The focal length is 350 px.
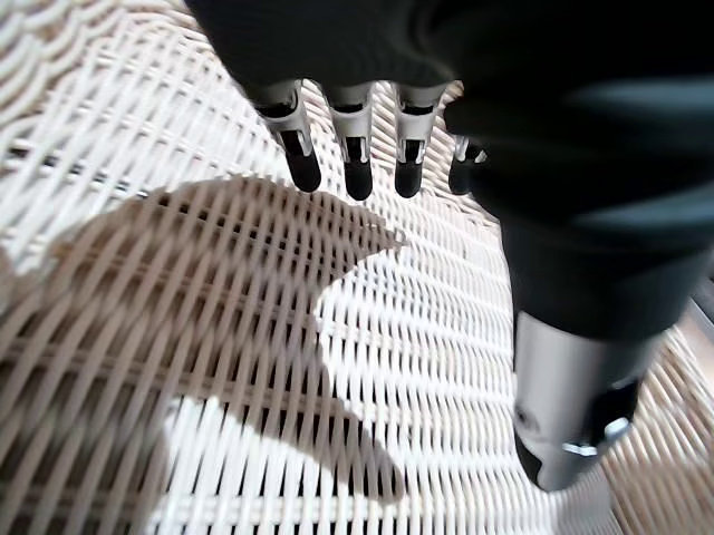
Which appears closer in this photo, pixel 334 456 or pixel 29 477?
pixel 29 477

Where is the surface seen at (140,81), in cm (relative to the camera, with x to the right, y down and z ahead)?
(-8.8, -8.0, 13.6)

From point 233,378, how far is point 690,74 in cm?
11.7

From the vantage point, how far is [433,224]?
0.214m

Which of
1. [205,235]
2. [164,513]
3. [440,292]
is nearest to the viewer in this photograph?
[164,513]

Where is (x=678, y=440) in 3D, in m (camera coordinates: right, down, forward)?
(0.176, 0.086, 0.195)

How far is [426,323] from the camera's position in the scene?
171mm

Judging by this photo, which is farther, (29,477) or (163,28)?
(163,28)

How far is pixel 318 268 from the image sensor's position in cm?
14.8

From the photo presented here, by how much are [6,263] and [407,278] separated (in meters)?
0.145

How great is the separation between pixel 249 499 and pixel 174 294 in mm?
64

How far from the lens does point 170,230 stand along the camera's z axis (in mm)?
117

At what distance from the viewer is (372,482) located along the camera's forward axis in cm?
11.9

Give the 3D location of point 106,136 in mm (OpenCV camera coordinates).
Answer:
(-87, -51, 118)

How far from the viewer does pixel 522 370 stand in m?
0.069

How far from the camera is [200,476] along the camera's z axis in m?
0.093

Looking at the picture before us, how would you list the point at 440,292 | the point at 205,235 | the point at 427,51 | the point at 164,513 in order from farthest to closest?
1. the point at 440,292
2. the point at 205,235
3. the point at 164,513
4. the point at 427,51

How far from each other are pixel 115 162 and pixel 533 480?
155 millimetres

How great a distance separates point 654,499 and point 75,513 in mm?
255

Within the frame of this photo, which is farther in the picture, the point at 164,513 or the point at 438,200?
the point at 438,200

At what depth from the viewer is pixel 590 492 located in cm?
18.7

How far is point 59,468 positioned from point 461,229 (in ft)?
0.714

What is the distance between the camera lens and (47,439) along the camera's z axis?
7.9 cm
